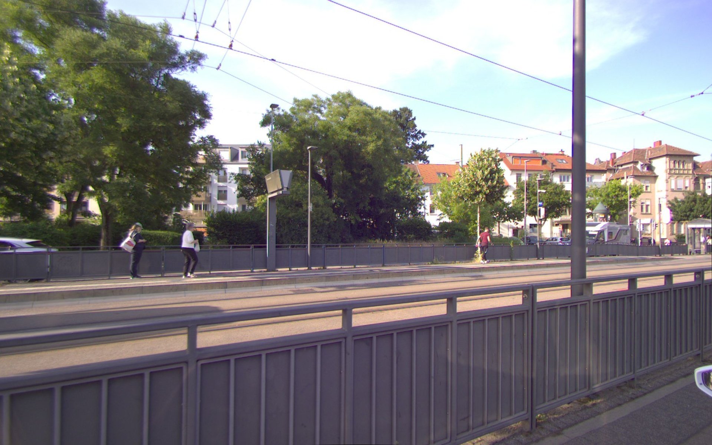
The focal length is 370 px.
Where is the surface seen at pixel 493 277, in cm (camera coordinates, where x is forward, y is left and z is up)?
(1327, -491, -181)

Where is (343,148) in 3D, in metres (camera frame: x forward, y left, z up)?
(22.90, 0.96, 4.63)

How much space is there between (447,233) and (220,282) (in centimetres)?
2534

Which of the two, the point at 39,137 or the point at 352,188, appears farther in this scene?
the point at 352,188

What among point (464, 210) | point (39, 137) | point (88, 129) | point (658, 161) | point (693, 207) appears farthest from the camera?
point (658, 161)

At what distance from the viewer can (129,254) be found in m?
10.8

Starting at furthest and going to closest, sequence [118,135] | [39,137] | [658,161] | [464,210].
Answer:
[658,161], [464,210], [118,135], [39,137]

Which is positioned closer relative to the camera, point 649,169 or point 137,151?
point 137,151

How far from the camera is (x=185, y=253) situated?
1092cm

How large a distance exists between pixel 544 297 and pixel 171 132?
54.6 feet

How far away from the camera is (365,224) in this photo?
31145 millimetres

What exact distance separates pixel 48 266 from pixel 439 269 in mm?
12508

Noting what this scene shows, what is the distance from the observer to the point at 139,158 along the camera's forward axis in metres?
19.0

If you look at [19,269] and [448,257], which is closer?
[19,269]

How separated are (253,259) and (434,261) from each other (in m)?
8.04

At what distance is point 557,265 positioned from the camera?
1771 cm

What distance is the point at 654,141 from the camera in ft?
240

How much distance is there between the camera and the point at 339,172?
99.7 feet

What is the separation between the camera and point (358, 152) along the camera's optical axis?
2542 cm

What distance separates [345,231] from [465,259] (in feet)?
38.9

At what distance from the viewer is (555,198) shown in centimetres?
5298

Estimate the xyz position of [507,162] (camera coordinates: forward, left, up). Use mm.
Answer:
(65603, -26825, 10734)

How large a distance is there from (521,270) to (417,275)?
5.44 m
